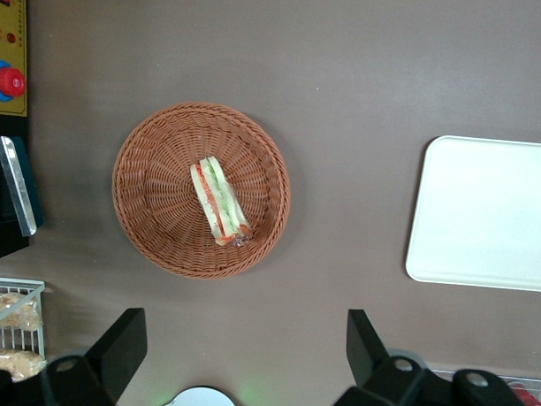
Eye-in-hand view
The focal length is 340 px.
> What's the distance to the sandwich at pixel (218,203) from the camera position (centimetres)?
Roughly 52.1 cm.
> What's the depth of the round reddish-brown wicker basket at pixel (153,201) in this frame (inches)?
Approximately 24.0 in.
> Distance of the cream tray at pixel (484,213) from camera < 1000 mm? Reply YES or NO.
YES
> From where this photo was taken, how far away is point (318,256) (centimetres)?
About 63.1 cm from the camera.
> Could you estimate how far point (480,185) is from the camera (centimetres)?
58.8 cm or so.
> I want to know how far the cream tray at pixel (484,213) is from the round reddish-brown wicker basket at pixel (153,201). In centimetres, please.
58.7 cm
